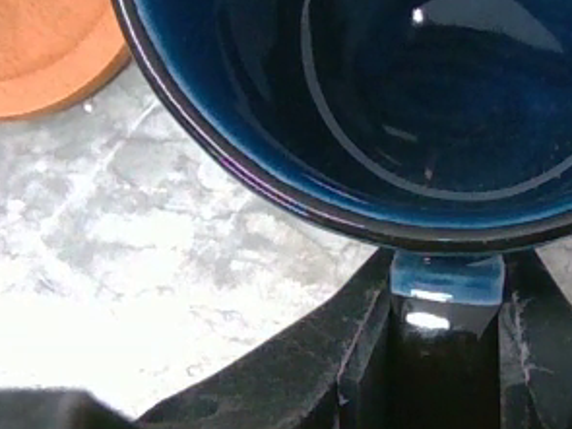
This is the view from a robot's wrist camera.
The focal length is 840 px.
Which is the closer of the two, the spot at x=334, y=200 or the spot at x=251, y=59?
The spot at x=334, y=200.
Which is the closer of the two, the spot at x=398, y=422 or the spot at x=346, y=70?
The spot at x=398, y=422.
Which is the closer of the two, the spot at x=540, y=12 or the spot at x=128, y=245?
The spot at x=540, y=12.
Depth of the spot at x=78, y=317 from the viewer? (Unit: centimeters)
24.5 centimeters.
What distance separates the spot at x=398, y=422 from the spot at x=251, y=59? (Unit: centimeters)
6.6 centimeters.
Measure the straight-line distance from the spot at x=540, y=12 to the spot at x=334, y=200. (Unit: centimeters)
8.5 centimeters.
